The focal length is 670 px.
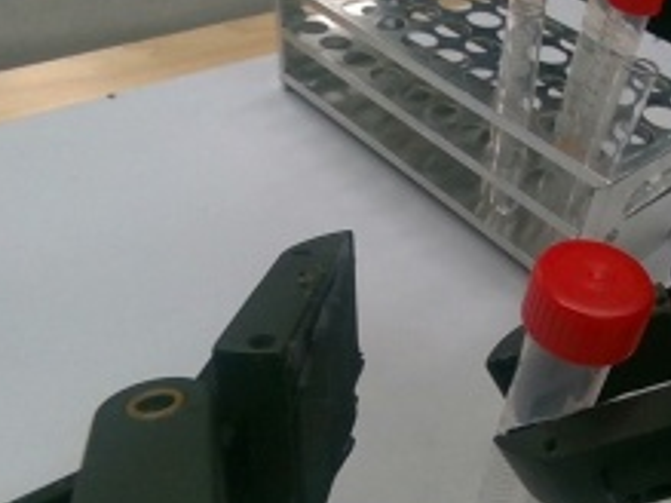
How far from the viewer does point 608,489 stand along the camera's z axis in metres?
0.115

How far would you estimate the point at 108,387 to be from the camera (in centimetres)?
26.9

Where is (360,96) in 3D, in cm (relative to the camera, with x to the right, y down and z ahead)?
(1.5, -8.8, 38.5)

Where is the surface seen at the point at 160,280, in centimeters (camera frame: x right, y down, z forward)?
(-7.5, 1.3, 31.2)

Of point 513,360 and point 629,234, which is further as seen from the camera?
point 629,234

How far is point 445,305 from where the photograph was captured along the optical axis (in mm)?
298

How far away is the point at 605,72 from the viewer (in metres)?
0.263

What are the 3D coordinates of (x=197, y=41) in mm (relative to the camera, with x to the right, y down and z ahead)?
(-99, -156, 526)

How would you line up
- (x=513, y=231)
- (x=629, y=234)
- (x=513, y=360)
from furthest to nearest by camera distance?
(x=513, y=231)
(x=629, y=234)
(x=513, y=360)

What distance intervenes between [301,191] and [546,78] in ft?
0.453

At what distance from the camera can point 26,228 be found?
340 millimetres

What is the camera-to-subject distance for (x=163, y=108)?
41.9cm

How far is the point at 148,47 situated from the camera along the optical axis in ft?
1.704

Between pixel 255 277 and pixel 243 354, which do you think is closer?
pixel 243 354

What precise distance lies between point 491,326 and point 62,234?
0.668ft

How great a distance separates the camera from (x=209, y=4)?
2.167m

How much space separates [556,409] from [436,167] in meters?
0.236

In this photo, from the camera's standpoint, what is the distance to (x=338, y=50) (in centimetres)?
38.2

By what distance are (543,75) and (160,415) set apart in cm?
27.9

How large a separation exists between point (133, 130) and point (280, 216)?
114 mm

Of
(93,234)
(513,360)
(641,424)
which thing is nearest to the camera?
(641,424)

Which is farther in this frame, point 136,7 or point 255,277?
point 136,7

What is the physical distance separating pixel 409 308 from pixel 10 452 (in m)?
0.158
